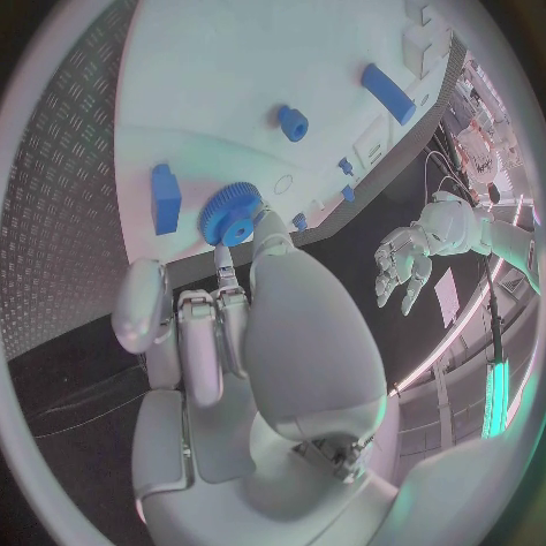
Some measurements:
Tell me the distance from the viewpoint to the gear at (232, 212). (Unit: inches) Leave out the unit. 4.5
What depth would a depth sensor at the camera report for pixel (355, 157)? (Unit: inches) Leave out the unit. 7.4
Who is nearer to the camera, pixel (353, 252) or pixel (129, 222)? pixel (129, 222)
Quick one: depth of pixel (187, 232)? (Unit: inches) Leave out the unit. 4.8
What's the as-the-crow-flies distance from pixel (212, 169) to the gear at (232, 212)? (Unit: inches) Leave out the unit. 1.2
